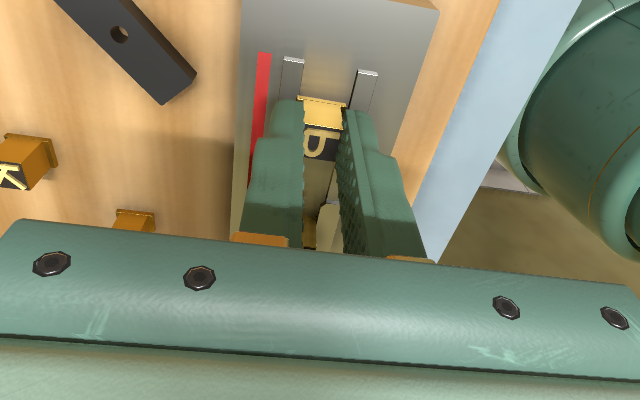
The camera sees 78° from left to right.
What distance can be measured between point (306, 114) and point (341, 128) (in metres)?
0.01

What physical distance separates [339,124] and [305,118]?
0.01 m

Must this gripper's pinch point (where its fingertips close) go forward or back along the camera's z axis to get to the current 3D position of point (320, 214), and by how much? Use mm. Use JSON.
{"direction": "forward", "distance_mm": 42}

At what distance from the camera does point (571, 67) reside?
43.9cm

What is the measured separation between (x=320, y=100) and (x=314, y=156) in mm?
25

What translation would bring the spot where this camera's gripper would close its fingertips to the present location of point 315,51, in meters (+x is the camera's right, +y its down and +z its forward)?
(-0.002, -0.029, -0.002)

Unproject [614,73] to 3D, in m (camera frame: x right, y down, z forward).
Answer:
(0.296, -0.127, 0.395)

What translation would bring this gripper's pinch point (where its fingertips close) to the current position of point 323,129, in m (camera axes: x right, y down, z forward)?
(0.001, 0.002, -0.009)

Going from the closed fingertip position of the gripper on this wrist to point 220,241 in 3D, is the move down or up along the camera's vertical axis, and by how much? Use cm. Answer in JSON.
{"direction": "down", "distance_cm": 3.4}

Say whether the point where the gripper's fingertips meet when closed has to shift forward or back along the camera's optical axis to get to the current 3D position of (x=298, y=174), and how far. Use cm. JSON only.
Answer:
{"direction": "back", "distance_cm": 4.3}

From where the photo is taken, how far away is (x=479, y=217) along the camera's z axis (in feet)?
3.34

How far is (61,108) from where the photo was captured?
0.18 meters

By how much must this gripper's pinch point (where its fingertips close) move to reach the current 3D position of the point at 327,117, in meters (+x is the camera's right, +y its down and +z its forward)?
(0.003, -0.003, -0.004)

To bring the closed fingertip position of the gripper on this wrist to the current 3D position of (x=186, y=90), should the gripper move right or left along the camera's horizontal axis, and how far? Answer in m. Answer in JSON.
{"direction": "left", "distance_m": 0.060}

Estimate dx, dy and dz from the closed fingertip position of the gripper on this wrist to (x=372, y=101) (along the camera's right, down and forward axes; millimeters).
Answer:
(22, -13, 12)

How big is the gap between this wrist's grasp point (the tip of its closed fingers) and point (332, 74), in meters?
0.02

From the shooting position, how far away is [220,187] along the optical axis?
0.21m

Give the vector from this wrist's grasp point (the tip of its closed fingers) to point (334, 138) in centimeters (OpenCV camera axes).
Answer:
(0.5, 0.5, -0.8)

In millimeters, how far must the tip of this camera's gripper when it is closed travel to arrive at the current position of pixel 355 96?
21

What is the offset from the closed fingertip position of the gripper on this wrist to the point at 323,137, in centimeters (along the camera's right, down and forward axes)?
(0.1, 0.5, -0.8)
